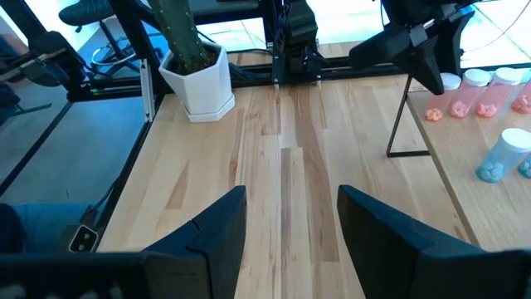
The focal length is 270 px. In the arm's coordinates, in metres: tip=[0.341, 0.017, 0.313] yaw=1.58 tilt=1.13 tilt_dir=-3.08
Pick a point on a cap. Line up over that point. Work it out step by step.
Cap: pixel (476, 77)
Where the gripper would land: below the image
Gap right in the image: about 0.224 m
Gap up in the image: about 0.220 m
Image right, in the arm's axes = (cos(yaw), sin(yaw)) = (cos(1.58), sin(1.58)) = (-0.009, 1.000)
Image up, in the arm's axes = (-sin(yaw), cos(yaw)) = (-1.000, -0.009)
Move = gap right * image right + gap up * image up = 0.224 * (-0.009, 1.000) + 0.220 * (-1.000, -0.009) = (-0.222, 0.222) m
New position = tip + move = (0.341, 0.017) + (-0.222, 0.222) = (0.119, 0.239) m
Distance to move = sqrt((-0.222)^2 + 0.222^2) = 0.314 m
Lined up before moving (within 0.02 m)? 0.314 >= 0.02, so no
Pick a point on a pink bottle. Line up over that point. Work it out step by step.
Pink bottle: pixel (508, 77)
Where the gripper would land: below the image
Gap right in the image: about 0.258 m
Gap up in the image: about 0.217 m
Image right, in the arm's axes = (cos(yaw), sin(yaw)) = (cos(1.58), sin(1.58)) = (-0.009, 1.000)
Image up, in the arm's axes = (-sin(yaw), cos(yaw)) = (-1.000, -0.009)
Move = gap right * image right + gap up * image up = 0.258 * (-0.009, 1.000) + 0.217 * (-1.000, -0.009) = (-0.219, 0.256) m
New position = tip + move = (0.341, 0.017) + (-0.219, 0.256) = (0.122, 0.273) m
Distance to move = sqrt((-0.219)^2 + 0.256^2) = 0.337 m
Lined up before moving (within 0.02 m)? 0.337 >= 0.02, so no
